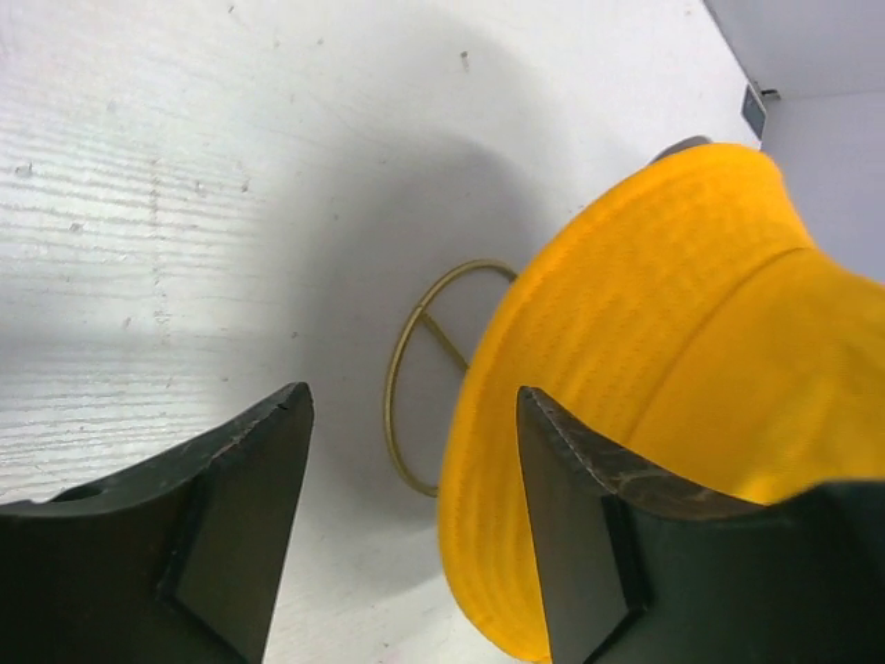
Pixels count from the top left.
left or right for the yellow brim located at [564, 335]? right
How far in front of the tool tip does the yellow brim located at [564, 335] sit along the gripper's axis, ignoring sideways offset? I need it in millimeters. 29 millimeters
